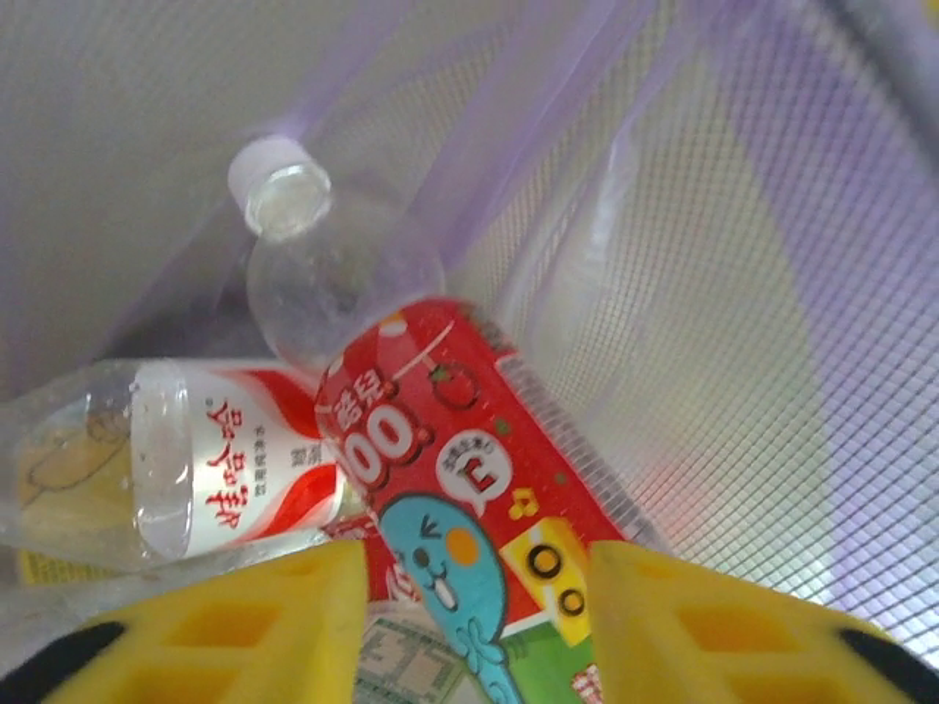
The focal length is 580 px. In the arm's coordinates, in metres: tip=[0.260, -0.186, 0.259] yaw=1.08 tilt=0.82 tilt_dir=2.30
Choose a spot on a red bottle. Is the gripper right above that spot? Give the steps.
Red bottle: at (470, 486)
Spot straight below the gripper: (397, 518)
Gap right in the picture: about 0.015 m
Gap up in the picture: about 0.008 m
Picture right, in the arm's axes = (cos(yaw), sin(yaw)) = (cos(1.08), sin(1.08)) = (0.471, 0.882)
Picture up, in the arm's axes = (-sin(yaw), cos(yaw)) = (-0.882, 0.471)
Move = gap right * picture right + gap up * picture up = 0.015 * (0.471, 0.882) + 0.008 * (-0.882, 0.471) = (0.000, 0.017) m
Target = tip + move = (0.260, -0.186) + (0.000, 0.017) = (0.260, -0.169) m
Distance to move = sqrt(0.000^2 + 0.017^2) = 0.017 m
Lined up (within 0.02 m)? 0.017 < 0.02, so yes
